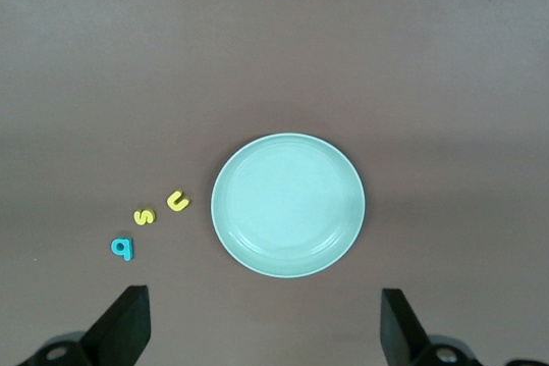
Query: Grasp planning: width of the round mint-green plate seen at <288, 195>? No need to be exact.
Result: 20 centimetres.
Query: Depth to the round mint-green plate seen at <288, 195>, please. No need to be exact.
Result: 53 centimetres.
